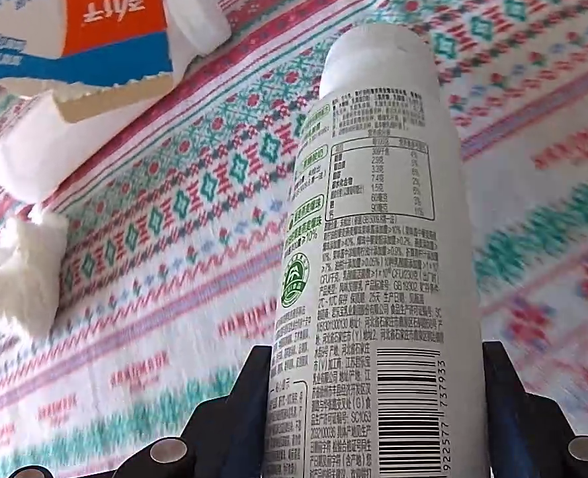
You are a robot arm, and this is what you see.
Is pixel (109, 460) or is pixel (326, 360) the farther one from the camera? Tell me briefly.
Pixel (109, 460) is the more distant one.

depth from camera for pixel (199, 60)
Tell me briefly.
Depth: 241 millimeters.

Taking 100 millimeters as the threshold, is pixel (214, 96) beyond it from the camera?
yes

How far back from the lens is pixel (176, 349)? Tell me briefly.
It's 199 millimeters away.

I want to know how far pixel (392, 147) is from the camera. Tell me briefly.
110 millimeters, roughly.

Distance of pixel (305, 226) from the lens? Tell me briefly.
It's about 112 millimeters away.

How long would a straight line from pixel (326, 360) to pixel (392, 147) be? Tell me briefly.
Around 53 millimeters, point to point.

